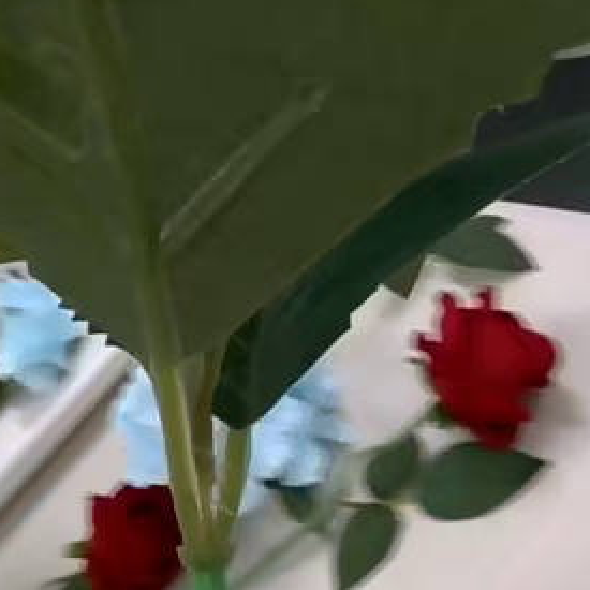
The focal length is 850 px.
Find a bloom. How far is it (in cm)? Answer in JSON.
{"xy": [485, 370], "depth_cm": 45.0}
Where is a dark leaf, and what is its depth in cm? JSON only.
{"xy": [464, 479], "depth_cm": 47.8}
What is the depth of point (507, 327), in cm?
45.0
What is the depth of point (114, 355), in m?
0.774
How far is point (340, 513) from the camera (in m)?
0.530
